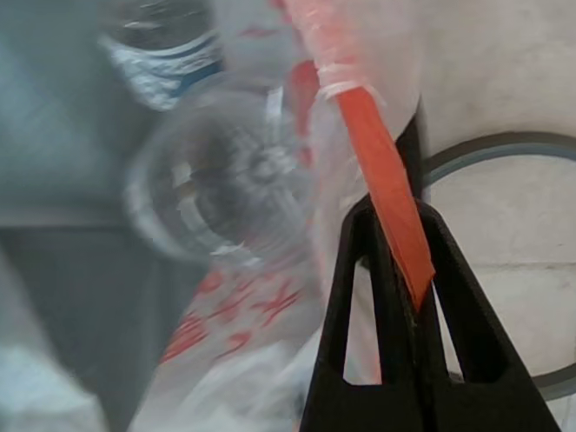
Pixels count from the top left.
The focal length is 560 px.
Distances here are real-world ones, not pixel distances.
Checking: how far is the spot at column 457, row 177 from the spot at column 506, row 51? 10.0 centimeters
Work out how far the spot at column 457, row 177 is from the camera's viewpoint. 42.2 centimeters
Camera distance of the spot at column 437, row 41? 37.7 centimeters
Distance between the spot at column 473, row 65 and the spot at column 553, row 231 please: 15.2 centimeters
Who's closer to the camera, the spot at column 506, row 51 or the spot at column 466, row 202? The spot at column 506, row 51
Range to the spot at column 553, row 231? 42.6 centimeters
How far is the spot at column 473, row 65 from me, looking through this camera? 38.0 centimeters
